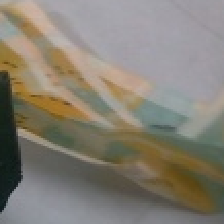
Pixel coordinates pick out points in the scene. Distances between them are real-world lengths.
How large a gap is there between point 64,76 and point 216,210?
69mm

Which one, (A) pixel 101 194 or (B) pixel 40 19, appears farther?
(B) pixel 40 19

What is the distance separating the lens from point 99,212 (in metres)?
0.16

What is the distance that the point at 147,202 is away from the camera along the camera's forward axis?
6.07 inches

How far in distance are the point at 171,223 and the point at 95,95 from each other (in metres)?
0.05

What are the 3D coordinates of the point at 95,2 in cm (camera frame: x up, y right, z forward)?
(4.9, -0.7, 20.0)

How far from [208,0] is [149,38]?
3.0cm

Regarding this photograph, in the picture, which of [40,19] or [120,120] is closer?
[120,120]

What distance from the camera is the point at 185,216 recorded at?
0.15 meters

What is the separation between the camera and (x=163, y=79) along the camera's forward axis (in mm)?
173

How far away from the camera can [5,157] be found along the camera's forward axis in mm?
91

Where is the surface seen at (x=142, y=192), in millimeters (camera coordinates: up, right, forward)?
(-27, 11, 156)

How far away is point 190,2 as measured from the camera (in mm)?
186

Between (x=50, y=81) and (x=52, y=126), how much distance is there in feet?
0.06

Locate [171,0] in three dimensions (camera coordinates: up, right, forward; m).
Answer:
(0.048, 0.026, 0.189)

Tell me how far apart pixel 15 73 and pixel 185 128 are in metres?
0.06

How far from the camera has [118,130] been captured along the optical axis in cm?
12.7

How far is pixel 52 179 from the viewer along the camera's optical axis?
0.17 metres

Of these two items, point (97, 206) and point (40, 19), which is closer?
point (97, 206)

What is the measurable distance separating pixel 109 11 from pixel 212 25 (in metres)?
0.05

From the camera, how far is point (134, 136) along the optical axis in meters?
0.12
